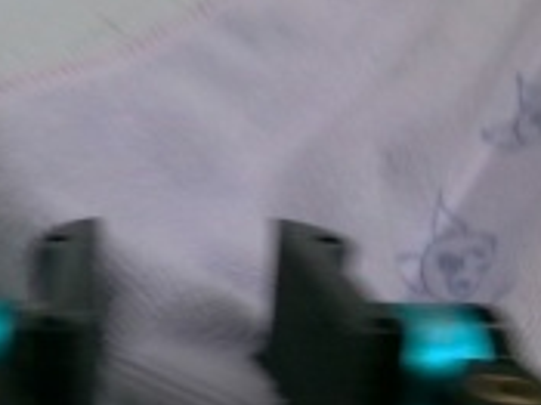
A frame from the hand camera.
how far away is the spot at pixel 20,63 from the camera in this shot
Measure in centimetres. 13.8 centimetres
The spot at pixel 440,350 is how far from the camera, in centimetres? 8.1 centimetres
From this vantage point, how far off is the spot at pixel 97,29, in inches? 5.9 inches
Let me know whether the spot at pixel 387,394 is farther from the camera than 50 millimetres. yes
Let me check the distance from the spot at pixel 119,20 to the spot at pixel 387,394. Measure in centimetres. 11.1 centimetres
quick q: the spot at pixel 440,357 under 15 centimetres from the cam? yes
